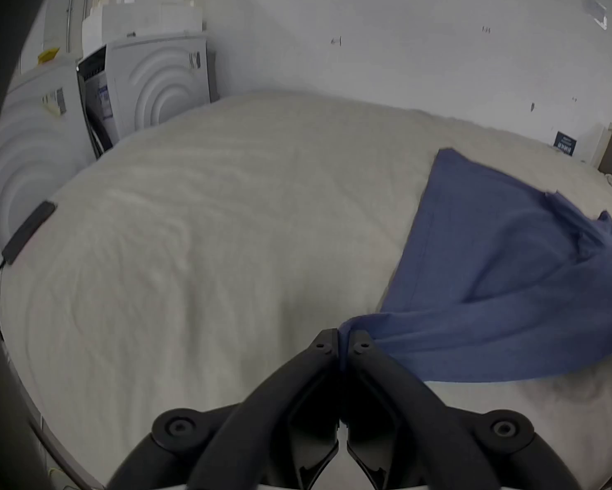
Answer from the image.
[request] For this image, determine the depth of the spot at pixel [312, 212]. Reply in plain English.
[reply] Around 0.258 metres.
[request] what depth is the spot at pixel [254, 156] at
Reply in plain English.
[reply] I'd say 0.362 metres.
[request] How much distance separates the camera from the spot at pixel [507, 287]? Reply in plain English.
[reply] It's about 0.172 metres away.
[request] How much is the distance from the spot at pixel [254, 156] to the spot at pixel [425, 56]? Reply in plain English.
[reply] It's about 0.916 metres.
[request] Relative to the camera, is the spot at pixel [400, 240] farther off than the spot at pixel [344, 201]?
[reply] no
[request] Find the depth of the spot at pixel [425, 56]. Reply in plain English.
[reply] Roughly 0.679 metres from the viewpoint.
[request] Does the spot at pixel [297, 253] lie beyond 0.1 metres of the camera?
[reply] yes
